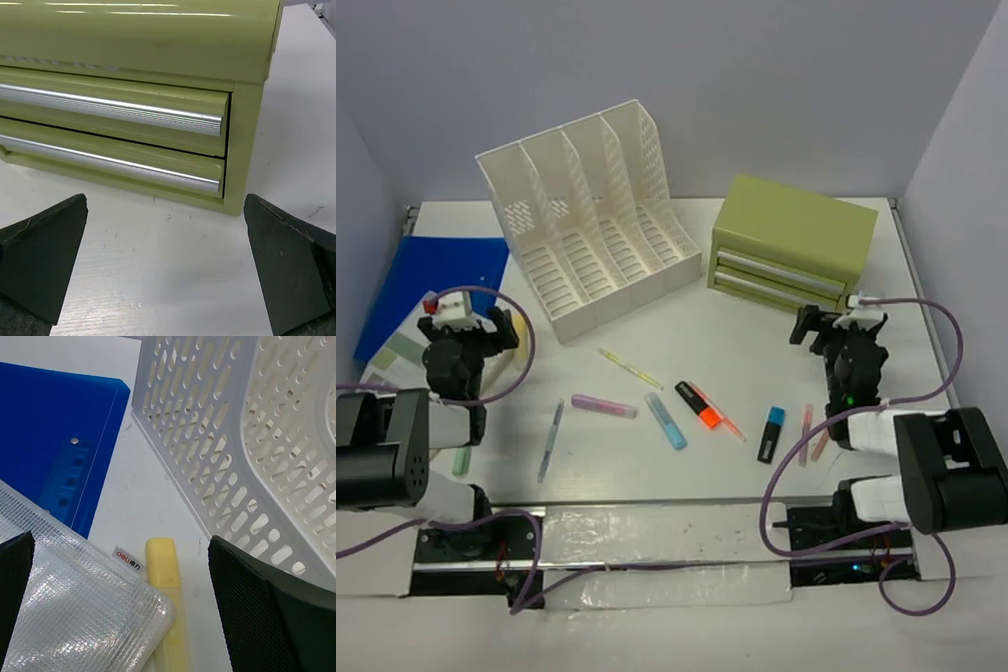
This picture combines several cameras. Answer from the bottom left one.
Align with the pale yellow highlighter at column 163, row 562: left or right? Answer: right
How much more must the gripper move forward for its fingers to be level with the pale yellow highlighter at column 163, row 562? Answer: 1.2 inches
